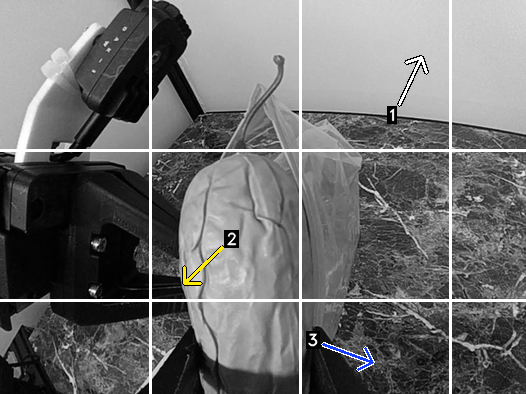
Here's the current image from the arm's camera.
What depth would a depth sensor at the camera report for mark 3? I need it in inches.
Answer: roughly 9.4 inches
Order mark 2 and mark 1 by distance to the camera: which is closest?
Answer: mark 2
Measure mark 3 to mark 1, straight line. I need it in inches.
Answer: roughly 18.5 inches
